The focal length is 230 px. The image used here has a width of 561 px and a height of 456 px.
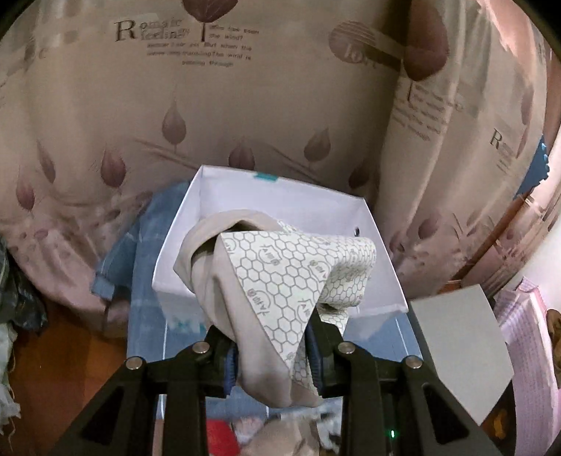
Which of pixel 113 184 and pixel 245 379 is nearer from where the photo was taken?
pixel 245 379

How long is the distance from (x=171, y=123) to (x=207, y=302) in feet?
1.345

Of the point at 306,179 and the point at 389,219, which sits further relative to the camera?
the point at 306,179

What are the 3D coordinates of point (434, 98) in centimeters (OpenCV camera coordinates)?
(21.2, -18.1, 21.9)

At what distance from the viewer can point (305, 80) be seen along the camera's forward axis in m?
0.333

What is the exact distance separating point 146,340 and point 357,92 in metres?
0.520

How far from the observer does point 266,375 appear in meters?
0.075

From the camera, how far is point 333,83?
1.102 feet

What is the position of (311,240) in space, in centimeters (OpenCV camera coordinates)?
(1.5, 0.6, 10.9)

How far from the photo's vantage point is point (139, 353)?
21.2cm

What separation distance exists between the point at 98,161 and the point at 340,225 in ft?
1.646

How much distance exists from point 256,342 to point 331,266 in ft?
0.159

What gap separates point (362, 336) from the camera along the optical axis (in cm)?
30.4

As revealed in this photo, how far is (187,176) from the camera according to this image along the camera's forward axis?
1.570 ft

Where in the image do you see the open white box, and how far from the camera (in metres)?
(383, 261), 0.310 metres

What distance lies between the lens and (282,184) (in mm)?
350

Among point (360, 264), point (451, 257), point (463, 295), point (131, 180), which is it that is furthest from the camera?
point (451, 257)

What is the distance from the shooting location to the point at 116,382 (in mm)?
47
